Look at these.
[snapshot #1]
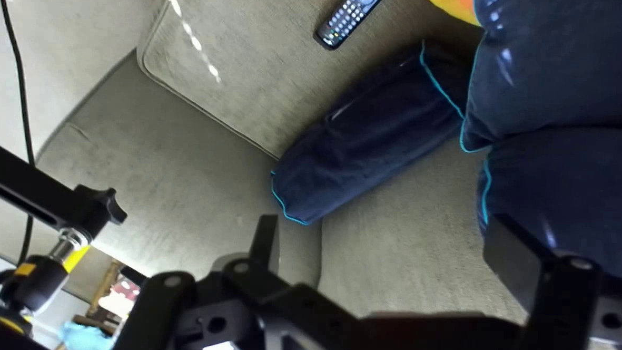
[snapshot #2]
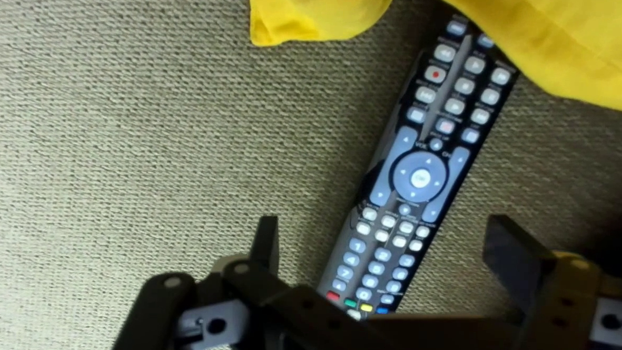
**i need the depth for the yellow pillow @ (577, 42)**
about 14.8 centimeters

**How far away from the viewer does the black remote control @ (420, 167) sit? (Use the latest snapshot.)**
about 19.0 centimeters

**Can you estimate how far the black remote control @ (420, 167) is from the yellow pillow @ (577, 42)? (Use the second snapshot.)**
about 7.9 centimeters

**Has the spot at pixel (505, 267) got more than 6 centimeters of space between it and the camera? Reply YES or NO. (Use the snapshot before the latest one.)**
YES

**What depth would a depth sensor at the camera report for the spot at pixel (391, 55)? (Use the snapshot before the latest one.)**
about 66.1 centimeters

